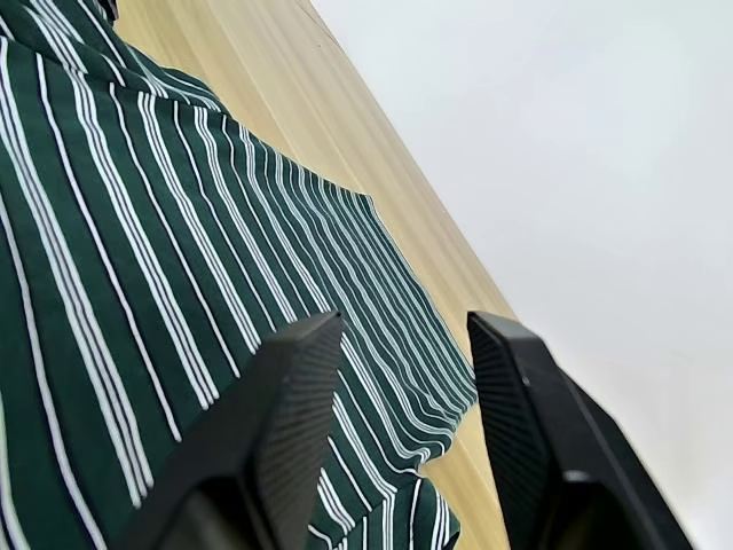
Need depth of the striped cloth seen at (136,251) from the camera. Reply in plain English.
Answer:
Maybe 17.5 centimetres.
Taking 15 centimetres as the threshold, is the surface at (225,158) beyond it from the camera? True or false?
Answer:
true
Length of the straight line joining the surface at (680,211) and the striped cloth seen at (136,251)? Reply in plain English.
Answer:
They're about 73.5 centimetres apart.
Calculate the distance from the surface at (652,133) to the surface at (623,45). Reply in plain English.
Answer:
It comes to 14.9 centimetres.
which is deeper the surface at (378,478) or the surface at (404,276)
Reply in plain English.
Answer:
My answer is the surface at (404,276).
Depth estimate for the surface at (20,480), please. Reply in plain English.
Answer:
The camera is 10.6 centimetres from the surface at (20,480).
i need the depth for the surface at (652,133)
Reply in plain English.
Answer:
That's 55.5 centimetres.
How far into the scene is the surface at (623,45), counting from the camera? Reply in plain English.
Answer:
The surface at (623,45) sits about 55.1 centimetres away.
